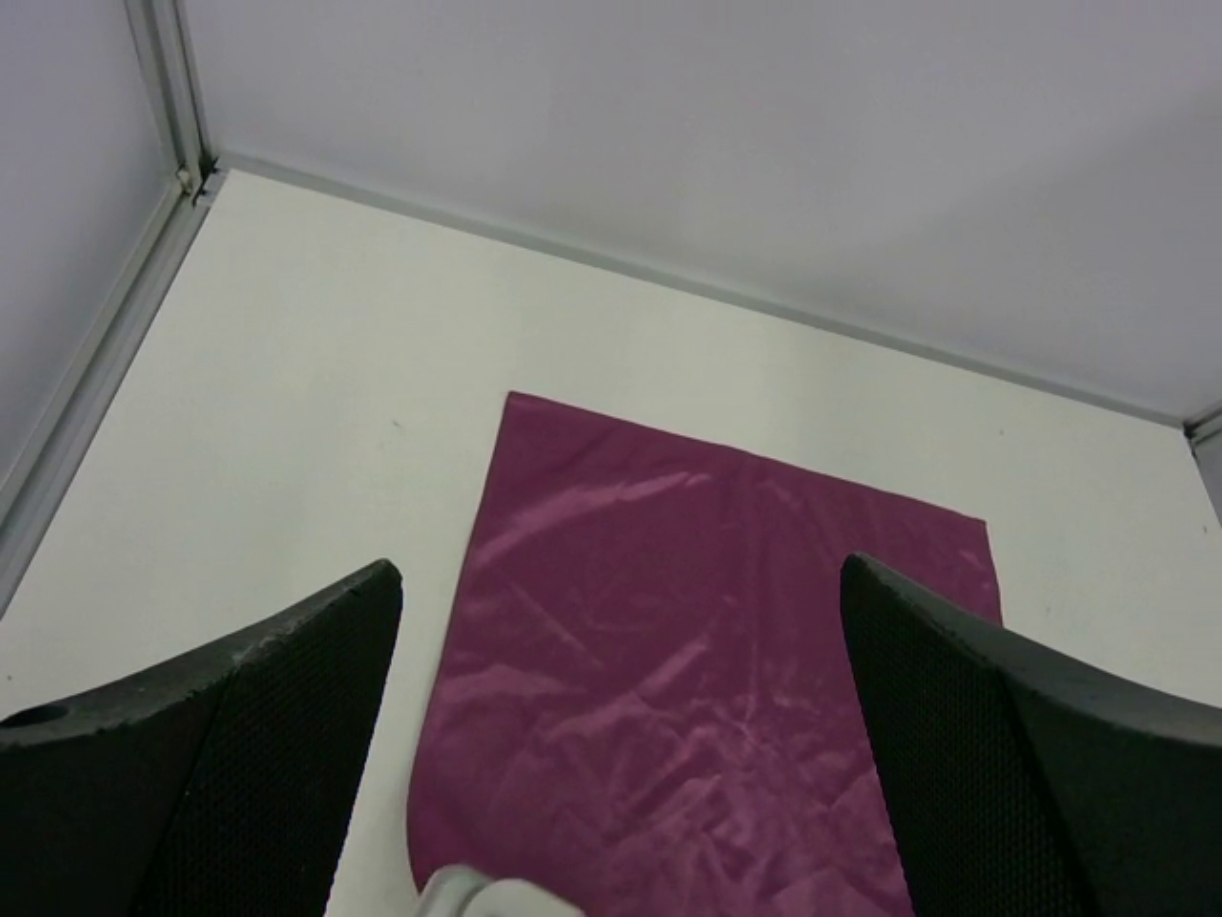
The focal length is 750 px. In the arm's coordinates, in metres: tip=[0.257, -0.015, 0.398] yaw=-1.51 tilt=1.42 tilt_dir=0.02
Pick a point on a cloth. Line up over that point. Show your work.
Cloth: pixel (646, 746)
Going straight down, the gripper lands at: (436, 797)
Error right in the image ≈ 0.143 m
Error up in the image ≈ 0.039 m
Image right, in the arm's axes = (cos(yaw), sin(yaw)) = (cos(-1.51), sin(-1.51)) = (0.061, -0.998)
Image up, in the arm's axes = (-sin(yaw), cos(yaw)) = (0.998, 0.061)
Move = error right × image right + error up × image up = 0.143 × (0.061, -0.998) + 0.039 × (0.998, 0.061) = (0.048, -0.140) m
Goal = tip + move = (0.257, -0.015) + (0.048, -0.140) = (0.305, -0.155) m
Distance to move = √(0.048² + (-0.140)²) = 0.148 m
Already lined up (within 0.02 m)? 0.148 ≥ 0.02, so no
